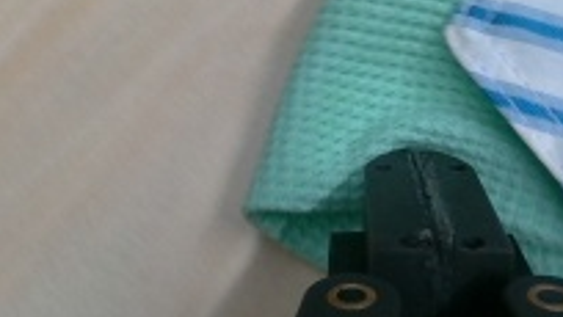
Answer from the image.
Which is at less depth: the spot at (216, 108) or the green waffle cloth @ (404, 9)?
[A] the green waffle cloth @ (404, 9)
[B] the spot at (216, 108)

A

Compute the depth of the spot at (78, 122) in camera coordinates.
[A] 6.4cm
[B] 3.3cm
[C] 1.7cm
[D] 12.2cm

D

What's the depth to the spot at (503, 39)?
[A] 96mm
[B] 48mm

A

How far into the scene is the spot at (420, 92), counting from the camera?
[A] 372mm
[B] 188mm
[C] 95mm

C

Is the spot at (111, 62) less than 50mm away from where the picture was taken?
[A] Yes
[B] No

B

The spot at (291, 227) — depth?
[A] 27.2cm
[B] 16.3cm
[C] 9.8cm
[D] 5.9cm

C

